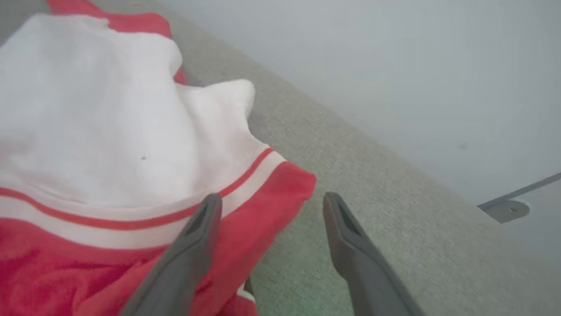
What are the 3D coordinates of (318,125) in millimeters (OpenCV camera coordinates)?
(39, -33, 263)

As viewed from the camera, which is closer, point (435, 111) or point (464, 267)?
point (464, 267)

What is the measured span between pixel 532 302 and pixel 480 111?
0.223m

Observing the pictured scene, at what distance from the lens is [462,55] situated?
303 mm

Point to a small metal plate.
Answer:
(506, 210)

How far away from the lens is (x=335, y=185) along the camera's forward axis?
8.95 inches

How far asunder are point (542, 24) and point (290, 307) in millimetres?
353

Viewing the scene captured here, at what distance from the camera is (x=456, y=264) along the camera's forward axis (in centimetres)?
22.6

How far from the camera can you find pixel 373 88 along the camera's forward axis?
0.377 m

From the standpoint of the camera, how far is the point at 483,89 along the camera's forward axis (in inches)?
12.59

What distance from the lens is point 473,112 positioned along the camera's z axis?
34.5 cm

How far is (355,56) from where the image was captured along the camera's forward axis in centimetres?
35.5

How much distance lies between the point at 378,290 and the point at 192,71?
0.238m

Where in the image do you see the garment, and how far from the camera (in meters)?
[68, 141], 0.148 meters

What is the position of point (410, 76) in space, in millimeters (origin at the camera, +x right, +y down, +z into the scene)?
(173, -108, 345)

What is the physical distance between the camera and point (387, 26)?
1.028ft

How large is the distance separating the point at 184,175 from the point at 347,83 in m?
0.307

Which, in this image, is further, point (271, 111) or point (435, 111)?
point (435, 111)

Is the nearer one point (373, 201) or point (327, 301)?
point (327, 301)
